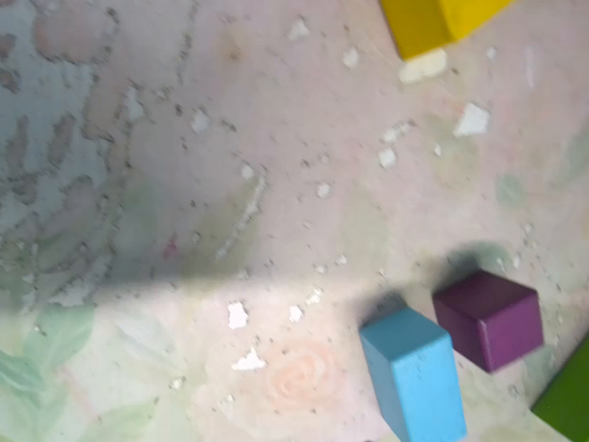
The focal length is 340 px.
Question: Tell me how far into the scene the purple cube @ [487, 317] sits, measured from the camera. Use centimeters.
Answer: 15.6 cm

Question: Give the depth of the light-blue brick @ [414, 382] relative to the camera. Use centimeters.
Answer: 14.9 cm

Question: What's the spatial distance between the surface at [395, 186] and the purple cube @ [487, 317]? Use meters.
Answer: 0.065 m

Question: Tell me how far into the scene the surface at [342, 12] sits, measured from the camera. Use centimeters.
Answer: 13.7 cm

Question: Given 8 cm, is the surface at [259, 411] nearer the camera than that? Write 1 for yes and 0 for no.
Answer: 0

